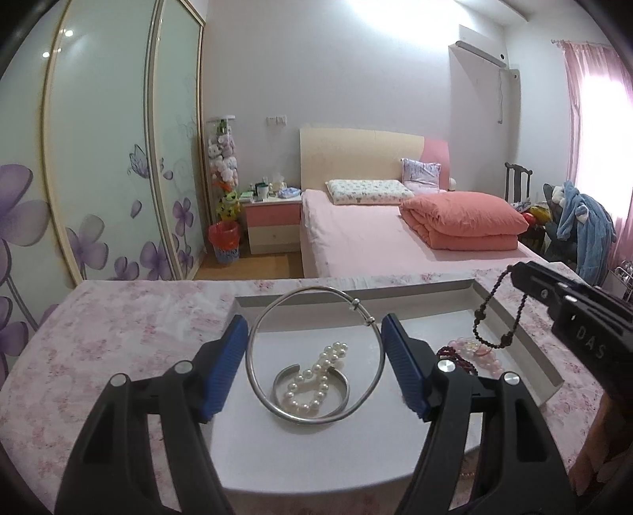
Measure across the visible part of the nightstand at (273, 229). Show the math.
True span ≈ 46.1 cm
Endpoints: (271, 197), (275, 253)
Span in pixels = √((275 - 271)² + (253 - 197)²) = 56 px
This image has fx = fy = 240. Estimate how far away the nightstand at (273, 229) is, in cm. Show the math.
Depth = focal length · true span / span in pixels = 240 · 46.1 / 56 = 197.6 cm
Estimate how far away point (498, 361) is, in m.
0.19
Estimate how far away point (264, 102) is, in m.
1.75
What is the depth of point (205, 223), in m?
2.03
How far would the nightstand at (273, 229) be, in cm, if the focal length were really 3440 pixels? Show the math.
Depth = focal length · true span / span in pixels = 3440 · 46.1 / 56 = 2831.9 cm
